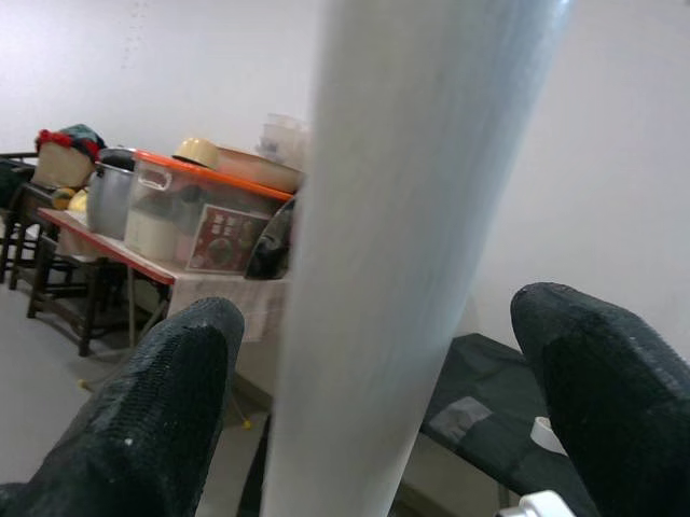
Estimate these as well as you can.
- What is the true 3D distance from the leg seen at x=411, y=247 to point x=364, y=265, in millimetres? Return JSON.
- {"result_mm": 8}
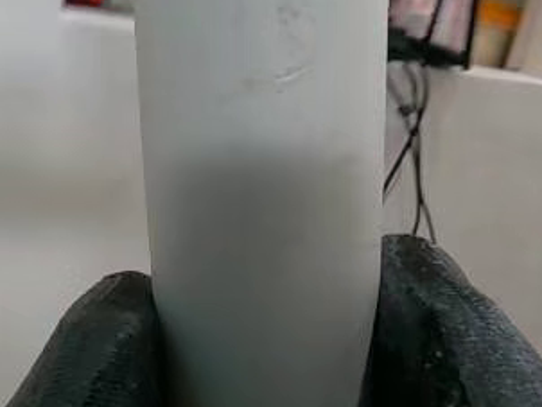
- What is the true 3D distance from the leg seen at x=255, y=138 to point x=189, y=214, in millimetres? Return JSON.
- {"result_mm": 11}
